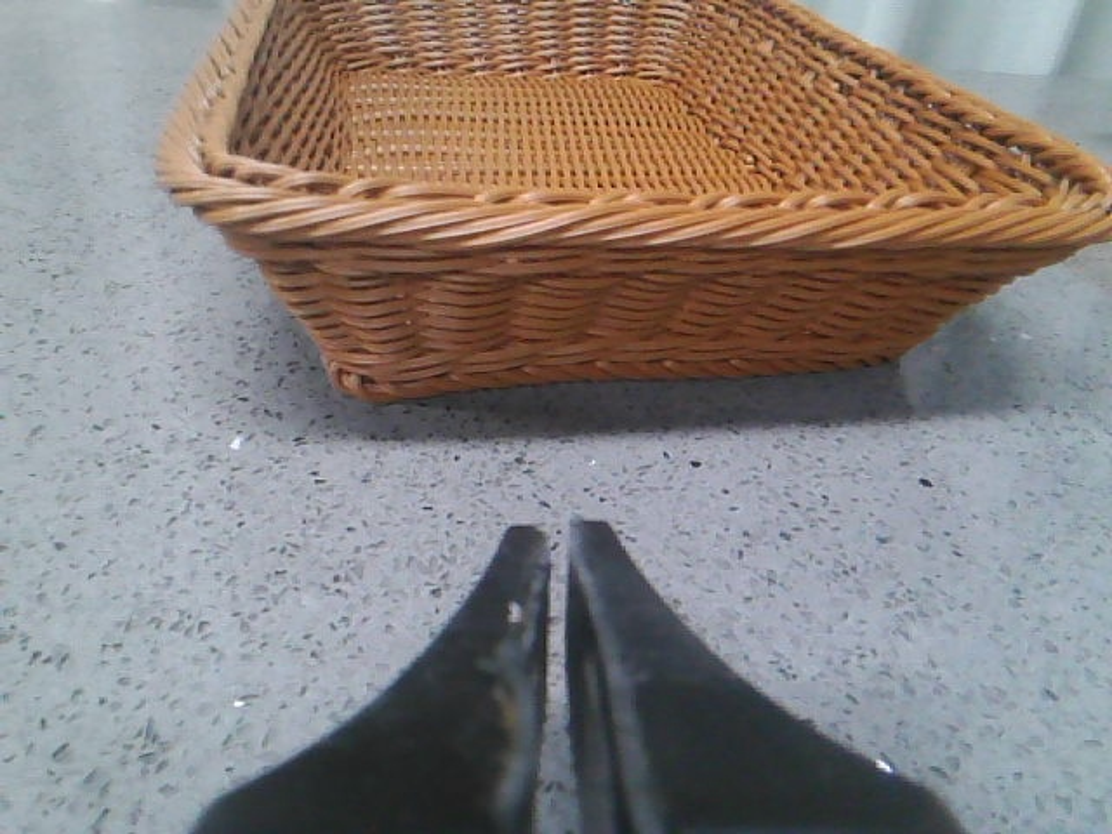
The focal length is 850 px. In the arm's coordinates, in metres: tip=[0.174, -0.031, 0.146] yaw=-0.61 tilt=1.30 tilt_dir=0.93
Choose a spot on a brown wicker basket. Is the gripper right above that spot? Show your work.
Brown wicker basket: at (626, 226)
Where the gripper would land: (519, 790)
Gap right in the picture ≈ 0.013 m
Gap up in the picture ≈ 0.090 m
Picture right, in the arm's axes = (cos(yaw), sin(yaw)) = (cos(-0.61), sin(-0.61)) = (0.820, -0.573)
Picture up, in the arm's axes = (-sin(yaw), cos(yaw)) = (0.573, 0.820)
Move = gap right * picture right + gap up * picture up = 0.013 * (0.820, -0.573) + 0.090 * (0.573, 0.820) = (0.062, 0.066) m
Target = tip + move = (0.174, -0.031) + (0.062, 0.066) = (0.236, 0.035) m
Distance to move = sqrt(0.062^2 + 0.066^2) = 0.091 m
Lined up (within 0.02 m)? 0.091 >= 0.02, so no
